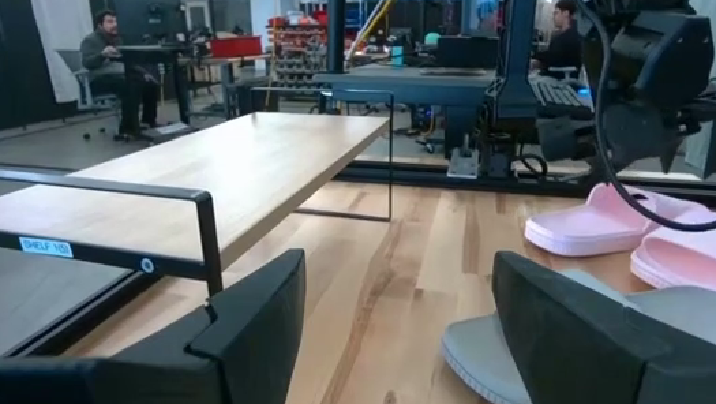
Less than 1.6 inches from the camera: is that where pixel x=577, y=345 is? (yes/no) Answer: no
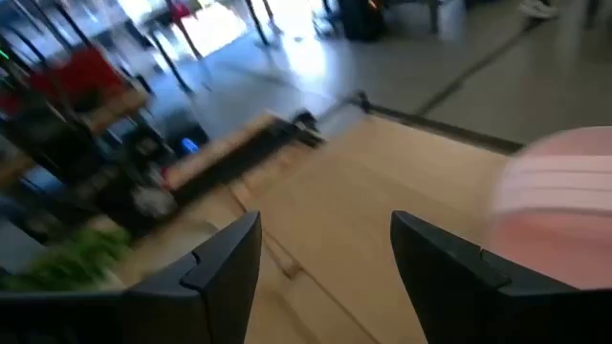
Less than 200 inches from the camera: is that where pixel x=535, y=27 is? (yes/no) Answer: yes
